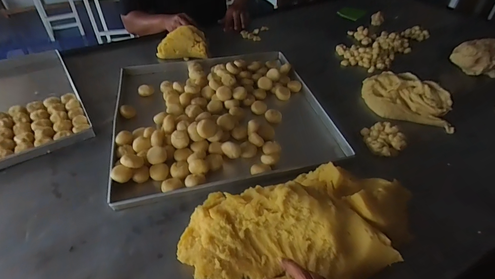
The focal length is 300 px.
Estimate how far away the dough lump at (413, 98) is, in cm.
83.0
